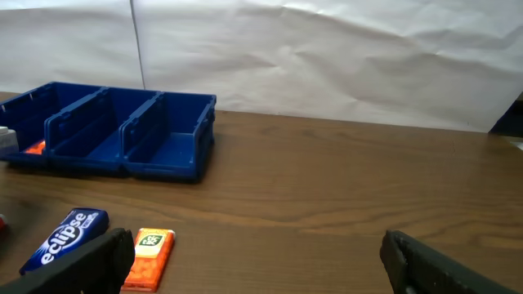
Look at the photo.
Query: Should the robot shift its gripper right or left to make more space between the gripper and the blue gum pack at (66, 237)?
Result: Right.
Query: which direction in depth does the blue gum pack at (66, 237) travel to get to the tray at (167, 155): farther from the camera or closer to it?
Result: Farther.
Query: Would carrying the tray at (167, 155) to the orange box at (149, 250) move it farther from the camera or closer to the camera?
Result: Closer.
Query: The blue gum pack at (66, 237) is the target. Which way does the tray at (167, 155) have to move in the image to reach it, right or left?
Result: Left.
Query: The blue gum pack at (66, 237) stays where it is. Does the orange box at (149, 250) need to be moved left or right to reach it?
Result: Left.
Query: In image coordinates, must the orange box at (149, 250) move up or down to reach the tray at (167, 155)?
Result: Up.
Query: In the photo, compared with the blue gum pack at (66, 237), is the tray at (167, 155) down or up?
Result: Up.
